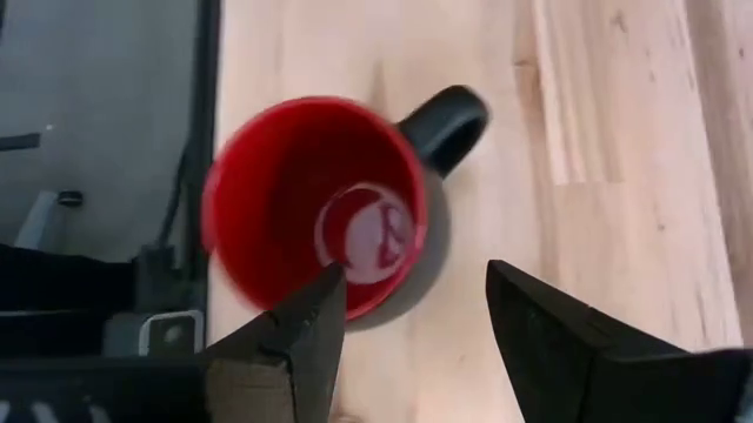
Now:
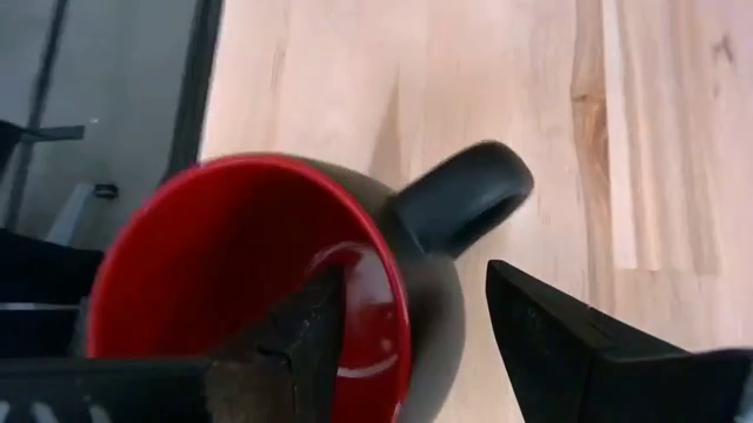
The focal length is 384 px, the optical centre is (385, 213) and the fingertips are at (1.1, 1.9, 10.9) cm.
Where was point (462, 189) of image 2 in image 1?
[448, 115]
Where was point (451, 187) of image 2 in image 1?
[440, 114]
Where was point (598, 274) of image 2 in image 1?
[541, 191]
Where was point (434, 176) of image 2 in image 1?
[425, 110]
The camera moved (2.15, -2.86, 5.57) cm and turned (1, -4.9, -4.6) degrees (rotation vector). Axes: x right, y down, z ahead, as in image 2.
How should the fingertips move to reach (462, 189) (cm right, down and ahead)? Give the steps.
Match in image 1: (448, 115)
Lens distortion: small
With the camera's turn undone = (448, 115) rotated by (-1, 4.9, 4.6) degrees = (489, 127)
Disparity in y = 127 - 189 = -62 px
Pixels from centre = 127 - 213 = -86 px
Depth = (focal length × move down - pixels from centre × move ahead) / disparity = (384 × (-2.86) - (-86) × 5.57) / (-62) = (-1098.24 - (-479.02)) / (-62) = -619.22 / (-62) = 10.0 cm
Right of the camera = (x - centre x) × depth / focal length = (462 - 385) × 10.0 / 384 = 2.0 cm
Down from the camera = (y - centre y) × depth / focal length = (189 - 213) × 10.0 / 384 = -0.6 cm
Offset = (right, down, depth) - fingertips = (2.0, -0.6, 10.0) - (1.1, 1.9, 10.9) = (0.9, -2.5, -0.9) cm
Would the fingertips close on that exact spot? no
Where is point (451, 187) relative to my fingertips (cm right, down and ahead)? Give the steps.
Match in image 1: (440, 114)
Lens distortion: small
With the camera's turn undone = (440, 114) rotated by (-1, 4.9, 4.6) degrees = (481, 126)
Disparity in y = 126 - 187 = -61 px
Pixels from centre = 126 - 213 = -87 px
Depth = (focal length × move down - pixels from centre × move ahead) / disparity = (384 × (-2.86) - (-87) × 5.57) / (-61) = (-1098.24 - (-484.59)) / (-61) = -613.65 / (-61) = 10.1 cm
Right of the camera = (x - centre x) × depth / focal length = (451 - 385) × 10.1 / 384 = 1.7 cm
Down from the camera = (y - centre y) × depth / focal length = (187 - 213) × 10.1 / 384 = -0.7 cm
Offset = (right, down, depth) - fingertips = (1.7, -0.7, 10.1) - (1.1, 1.9, 10.9) = (0.6, -2.6, -0.8) cm
Would the fingertips close on that exact spot? no
